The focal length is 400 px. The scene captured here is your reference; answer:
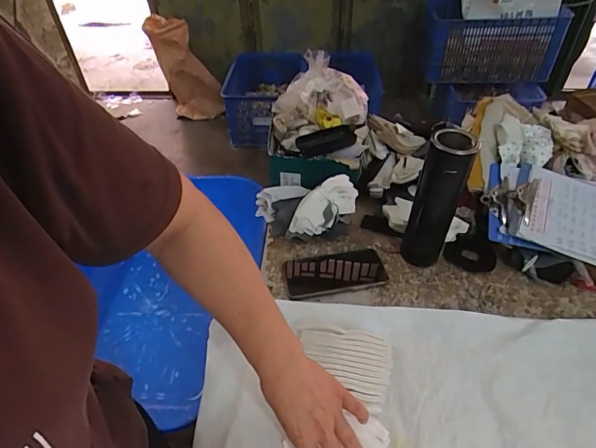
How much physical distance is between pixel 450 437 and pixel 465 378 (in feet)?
0.261

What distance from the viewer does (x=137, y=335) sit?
870mm

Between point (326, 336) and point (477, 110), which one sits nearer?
point (326, 336)

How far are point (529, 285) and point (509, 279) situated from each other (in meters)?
0.029

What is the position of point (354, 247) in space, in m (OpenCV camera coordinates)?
(0.101, 0.041, 0.700)

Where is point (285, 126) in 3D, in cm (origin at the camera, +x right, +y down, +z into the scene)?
(-2.5, -20.0, 81.0)

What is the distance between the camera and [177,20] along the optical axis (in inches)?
83.88

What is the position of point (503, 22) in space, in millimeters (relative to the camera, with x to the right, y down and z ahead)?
(1055, -1029, 2028)

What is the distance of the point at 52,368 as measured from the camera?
192 mm

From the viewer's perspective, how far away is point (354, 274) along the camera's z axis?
66.1 centimetres

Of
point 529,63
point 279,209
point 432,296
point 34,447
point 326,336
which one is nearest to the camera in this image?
point 34,447

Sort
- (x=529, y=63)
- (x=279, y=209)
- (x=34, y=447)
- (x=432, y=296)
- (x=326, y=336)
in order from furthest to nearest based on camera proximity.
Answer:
(x=529, y=63) → (x=279, y=209) → (x=432, y=296) → (x=326, y=336) → (x=34, y=447)

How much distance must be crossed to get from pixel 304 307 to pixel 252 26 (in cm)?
209.0

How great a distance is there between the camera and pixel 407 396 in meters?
0.499

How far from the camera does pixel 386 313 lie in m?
0.577

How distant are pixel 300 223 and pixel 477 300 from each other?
30.3 cm

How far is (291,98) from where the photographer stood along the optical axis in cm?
83.8

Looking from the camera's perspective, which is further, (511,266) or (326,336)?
(511,266)

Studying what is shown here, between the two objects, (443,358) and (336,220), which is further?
(336,220)

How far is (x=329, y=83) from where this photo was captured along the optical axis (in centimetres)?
81.6

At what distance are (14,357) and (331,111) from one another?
2.351 feet

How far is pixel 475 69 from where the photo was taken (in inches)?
84.53

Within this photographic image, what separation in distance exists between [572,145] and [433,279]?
364 millimetres
